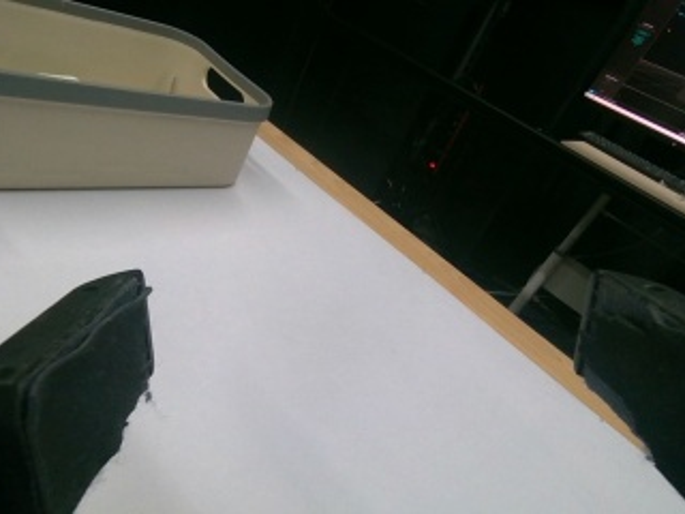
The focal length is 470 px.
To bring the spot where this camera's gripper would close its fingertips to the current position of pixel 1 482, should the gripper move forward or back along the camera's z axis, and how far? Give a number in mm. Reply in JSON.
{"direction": "back", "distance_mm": 56}

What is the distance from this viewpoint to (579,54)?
149.3 centimetres

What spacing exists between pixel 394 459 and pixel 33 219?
28.3 centimetres

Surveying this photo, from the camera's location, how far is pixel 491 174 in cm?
183.1

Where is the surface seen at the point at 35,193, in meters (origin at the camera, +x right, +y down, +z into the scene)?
(-0.224, -0.046, 0.328)

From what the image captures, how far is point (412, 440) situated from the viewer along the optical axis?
0.958ft

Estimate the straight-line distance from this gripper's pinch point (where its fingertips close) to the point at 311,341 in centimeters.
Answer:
22.1

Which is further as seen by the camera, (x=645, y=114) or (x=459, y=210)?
(x=459, y=210)

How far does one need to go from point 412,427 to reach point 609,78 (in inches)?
61.49

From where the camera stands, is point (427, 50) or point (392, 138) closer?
point (427, 50)

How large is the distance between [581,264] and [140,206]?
64.40 inches

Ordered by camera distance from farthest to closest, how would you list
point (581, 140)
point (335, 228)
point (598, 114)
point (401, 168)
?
point (401, 168), point (598, 114), point (581, 140), point (335, 228)

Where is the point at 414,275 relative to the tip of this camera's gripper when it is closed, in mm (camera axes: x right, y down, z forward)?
(66, 12, 353)

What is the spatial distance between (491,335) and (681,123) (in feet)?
4.506

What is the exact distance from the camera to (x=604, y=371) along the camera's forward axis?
0.279ft

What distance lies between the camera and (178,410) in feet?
0.790

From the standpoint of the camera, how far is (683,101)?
138.3cm

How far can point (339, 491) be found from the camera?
9.55 inches

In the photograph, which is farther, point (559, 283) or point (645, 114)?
point (559, 283)

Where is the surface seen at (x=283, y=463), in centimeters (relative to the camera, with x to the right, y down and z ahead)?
(-3.1, 10.8, 24.1)

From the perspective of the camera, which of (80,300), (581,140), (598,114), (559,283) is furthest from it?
(559,283)

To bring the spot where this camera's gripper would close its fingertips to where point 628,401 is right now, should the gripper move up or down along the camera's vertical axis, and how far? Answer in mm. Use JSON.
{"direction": "down", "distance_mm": 18}

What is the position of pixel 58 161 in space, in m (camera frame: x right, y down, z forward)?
(-0.203, -0.068, 0.323)

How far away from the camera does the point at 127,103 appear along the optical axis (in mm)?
323

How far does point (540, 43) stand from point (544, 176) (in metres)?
0.505

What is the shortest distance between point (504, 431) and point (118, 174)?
1.150ft

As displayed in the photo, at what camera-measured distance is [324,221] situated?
1.574 feet
